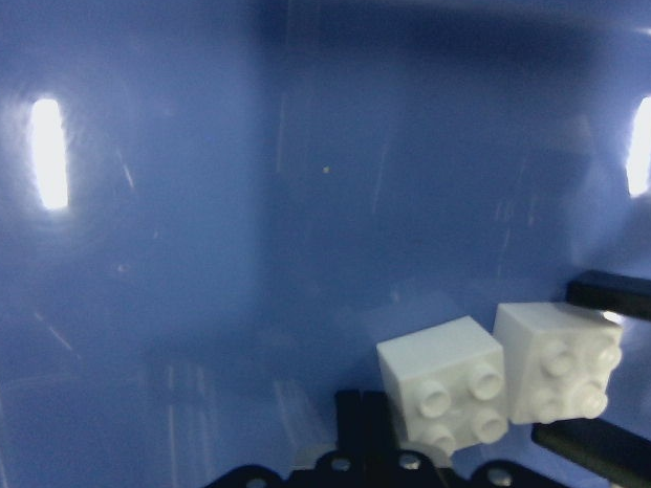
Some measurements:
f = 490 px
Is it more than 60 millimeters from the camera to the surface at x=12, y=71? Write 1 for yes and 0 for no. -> 1
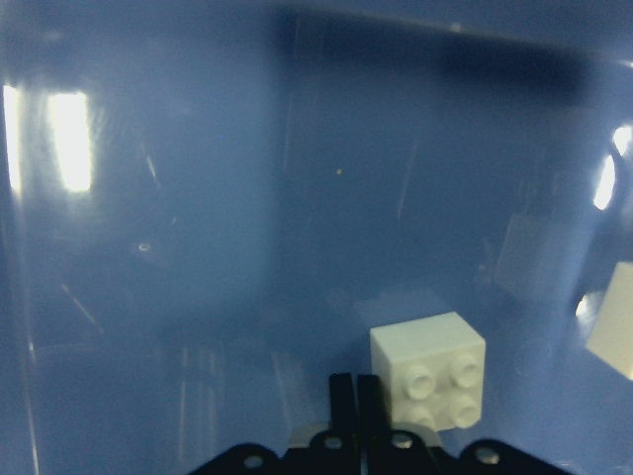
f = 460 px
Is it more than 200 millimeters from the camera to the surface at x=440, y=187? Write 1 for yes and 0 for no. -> 0
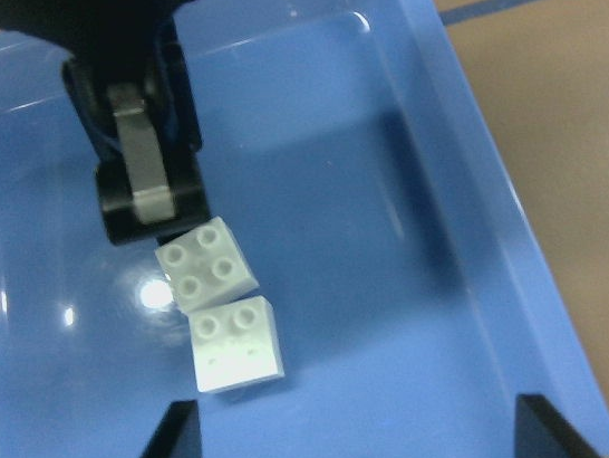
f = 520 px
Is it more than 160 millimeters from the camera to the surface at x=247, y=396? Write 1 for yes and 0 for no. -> 1
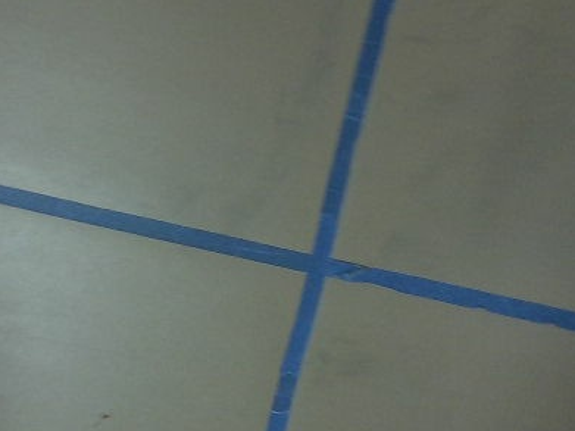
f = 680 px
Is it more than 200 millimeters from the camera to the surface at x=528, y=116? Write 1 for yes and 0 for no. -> 1
